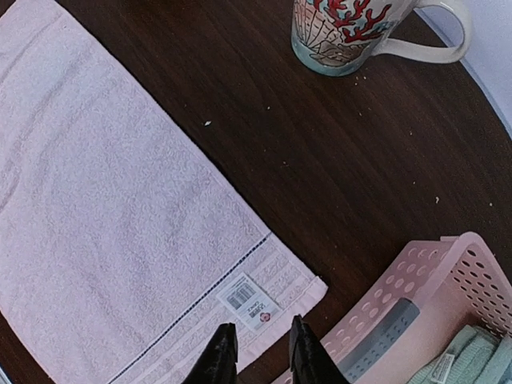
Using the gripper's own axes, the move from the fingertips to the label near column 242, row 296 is 1.6cm left, 7.6cm down and 9.5cm forward.
